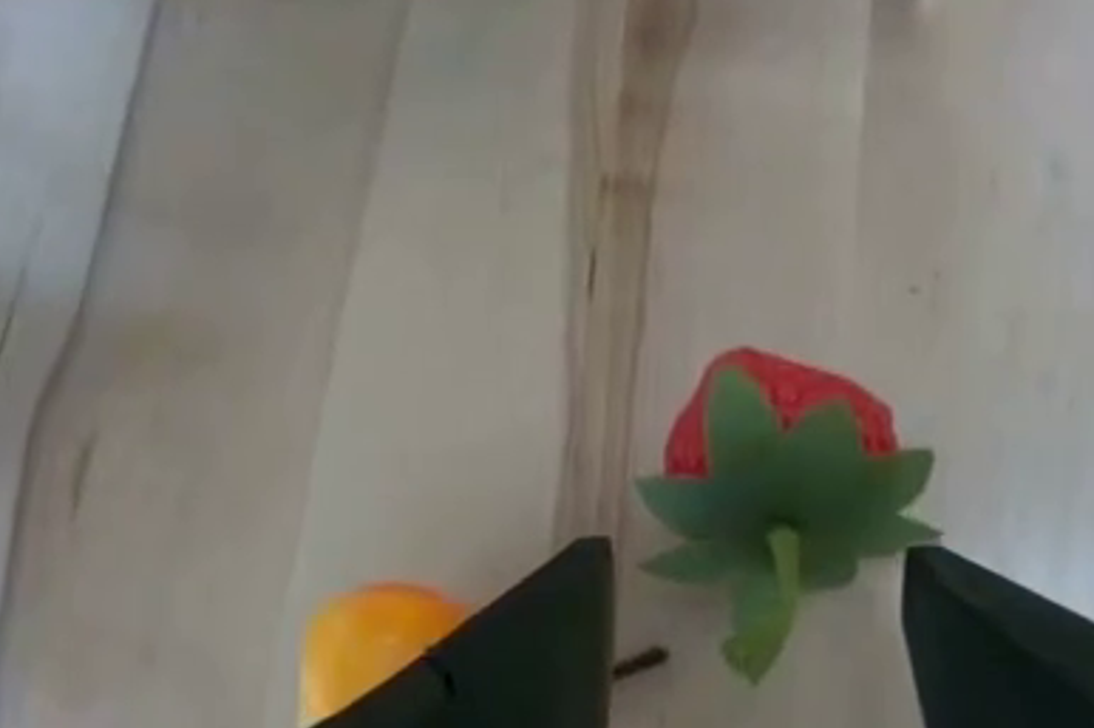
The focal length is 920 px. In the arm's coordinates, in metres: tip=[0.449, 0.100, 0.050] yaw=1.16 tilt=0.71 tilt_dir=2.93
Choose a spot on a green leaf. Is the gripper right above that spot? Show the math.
Green leaf: at (741, 414)
Going straight down, the gripper lands at: (767, 590)
Error right in the picture ≈ -0.001 m
Error up in the picture ≈ 0.018 m
Picture right, in the arm's axes = (cos(yaw), sin(yaw)) = (cos(1.16), sin(1.16)) = (0.399, 0.917)
Picture up, in the arm's axes = (-sin(yaw), cos(yaw)) = (-0.917, 0.399)
Move = error right · picture right + error up · picture up = -0.001 · (0.399, 0.917) + 0.018 · (-0.917, 0.399) = (-0.017, 0.006) m
Target = tip + move = (0.449, 0.100) + (-0.017, 0.006) = (0.432, 0.106) m
Distance to move = √((-0.017)² + 0.006²) = 0.018 m
Lined up (within 0.02 m)? 0.018 < 0.02, so yes
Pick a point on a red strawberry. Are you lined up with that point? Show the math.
Red strawberry: at (786, 485)
Going straight down, the gripper lands at: (767, 590)
Error right in the picture ≈ 0.004 m
Error up in the picture ≈ 0.011 m
Picture right, in the arm's axes = (cos(yaw), sin(yaw)) = (cos(1.16), sin(1.16)) = (0.399, 0.917)
Picture up, in the arm's axes = (-sin(yaw), cos(yaw)) = (-0.917, 0.399)
Move = error right · picture right + error up · picture up = 0.004 · (0.399, 0.917) + 0.011 · (-0.917, 0.399) = (-0.008, 0.008) m
Target = tip + move = (0.449, 0.100) + (-0.008, 0.008) = (0.441, 0.108) m
Distance to move = √((-0.008)² + 0.008²) = 0.011 m
Lined up (within 0.02 m)? 0.011 < 0.02, so yes
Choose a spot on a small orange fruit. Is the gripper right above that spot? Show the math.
Small orange fruit: at (375, 627)
Going straight down, the gripper lands at: (767, 590)
Error right in the picture ≈ -0.054 m
Error up in the picture ≈ -0.004 m
Picture right, in the arm's axes = (cos(yaw), sin(yaw)) = (cos(1.16), sin(1.16)) = (0.399, 0.917)
Picture up, in the arm's axes = (-sin(yaw), cos(yaw)) = (-0.917, 0.399)
Move = error right · picture right + error up · picture up = -0.054 · (0.399, 0.917) + (-0.004) · (-0.917, 0.399) = (-0.018, -0.051) m
Target = tip + move = (0.449, 0.100) + (-0.018, -0.051) = (0.431, 0.049) m
Distance to move = √((-0.018)² + (-0.051)²) = 0.054 m
Lined up (within 0.02 m)? 0.054 ≥ 0.02, so no
